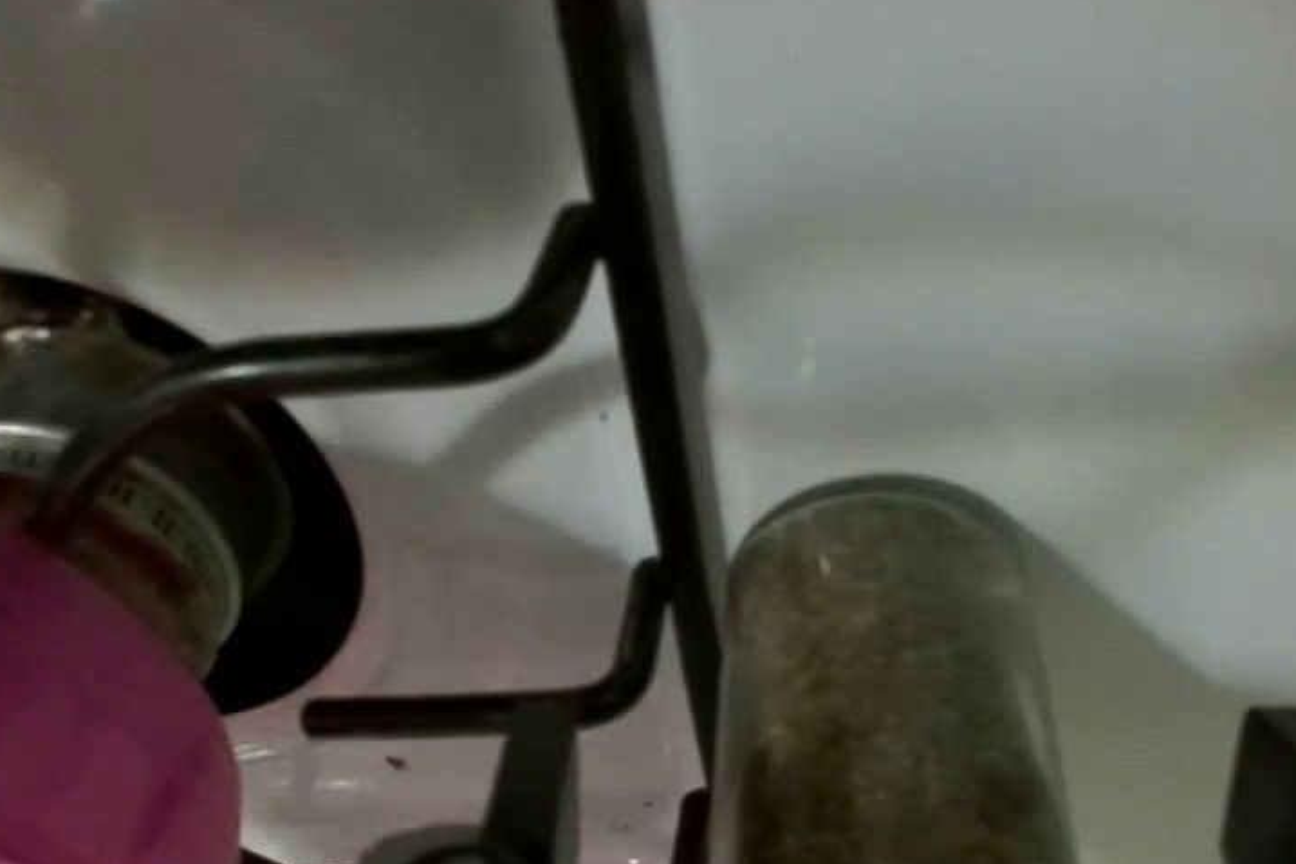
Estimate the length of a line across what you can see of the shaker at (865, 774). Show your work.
Actual size ≈ 4.1 cm
Edges: (715, 799), (1055, 743)
Size in pixels = √((1055 − 715)² + (799 − 743)²) = 345 px
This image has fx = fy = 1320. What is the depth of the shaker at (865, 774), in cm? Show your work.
Depth = focal length × actual size ÷ size in pixels = 1320 × 4.1 ÷ 345 = 15.7 cm
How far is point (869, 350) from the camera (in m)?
0.17
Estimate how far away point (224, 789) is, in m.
0.17
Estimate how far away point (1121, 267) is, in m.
0.16
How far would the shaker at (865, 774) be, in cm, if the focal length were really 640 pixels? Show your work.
Depth = focal length × actual size ÷ size in pixels = 640 × 4.1 ÷ 345 = 7.6 cm
